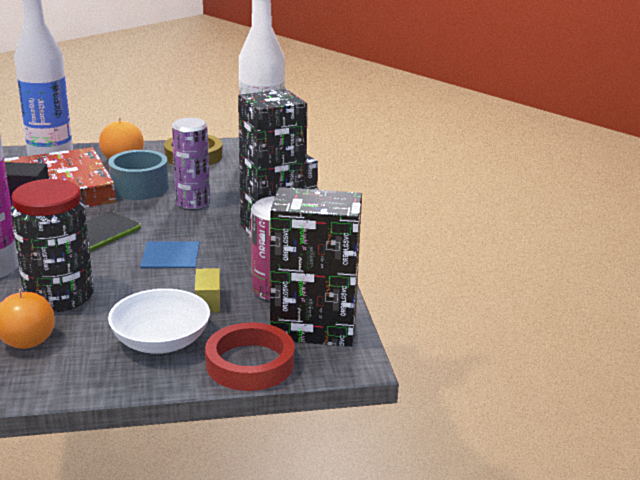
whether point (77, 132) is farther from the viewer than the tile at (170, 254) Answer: yep
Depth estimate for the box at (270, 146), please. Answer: 1.22 meters
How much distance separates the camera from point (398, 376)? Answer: 2.04 meters
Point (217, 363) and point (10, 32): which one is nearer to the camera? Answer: point (217, 363)
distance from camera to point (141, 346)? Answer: 0.99 meters
